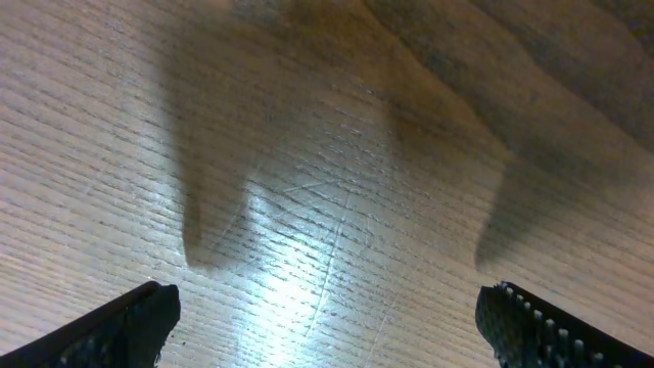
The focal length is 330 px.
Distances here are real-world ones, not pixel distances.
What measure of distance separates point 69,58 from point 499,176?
0.118 meters

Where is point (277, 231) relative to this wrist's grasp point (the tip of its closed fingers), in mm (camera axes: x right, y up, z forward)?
(-15, 19, 7)

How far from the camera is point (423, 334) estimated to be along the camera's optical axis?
0.119 metres

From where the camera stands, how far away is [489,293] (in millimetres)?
98

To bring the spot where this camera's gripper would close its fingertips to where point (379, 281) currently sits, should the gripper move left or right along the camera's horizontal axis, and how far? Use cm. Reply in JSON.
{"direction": "right", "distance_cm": 1.7}

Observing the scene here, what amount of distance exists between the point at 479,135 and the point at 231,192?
71mm

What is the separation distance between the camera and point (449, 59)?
81mm

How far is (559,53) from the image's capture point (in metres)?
0.080

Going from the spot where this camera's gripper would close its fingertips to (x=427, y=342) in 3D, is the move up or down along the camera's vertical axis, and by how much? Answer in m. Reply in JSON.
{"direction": "down", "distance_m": 0.024}

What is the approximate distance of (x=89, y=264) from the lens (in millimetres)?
109

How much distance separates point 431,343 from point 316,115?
3.67 inches

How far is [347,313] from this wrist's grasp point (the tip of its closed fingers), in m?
0.024

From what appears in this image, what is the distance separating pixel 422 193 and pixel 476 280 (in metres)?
0.038

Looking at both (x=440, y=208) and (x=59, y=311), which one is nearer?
(x=440, y=208)

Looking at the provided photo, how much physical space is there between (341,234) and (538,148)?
0.197 ft

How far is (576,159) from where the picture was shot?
0.091m

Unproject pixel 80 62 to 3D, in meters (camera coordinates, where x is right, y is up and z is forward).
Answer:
(-0.063, 0.031, 0.083)

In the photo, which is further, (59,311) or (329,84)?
(59,311)

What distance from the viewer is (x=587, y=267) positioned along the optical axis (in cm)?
10.5

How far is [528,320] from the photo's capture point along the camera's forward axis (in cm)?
7.8

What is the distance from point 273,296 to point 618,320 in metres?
0.120

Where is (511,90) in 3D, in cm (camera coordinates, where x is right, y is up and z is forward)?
(4.6, 2.4, 8.4)

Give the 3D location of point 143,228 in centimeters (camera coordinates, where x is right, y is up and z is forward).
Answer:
(-5.8, -1.4, 10.3)

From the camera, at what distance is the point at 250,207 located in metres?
0.099

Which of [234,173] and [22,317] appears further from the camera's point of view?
[22,317]
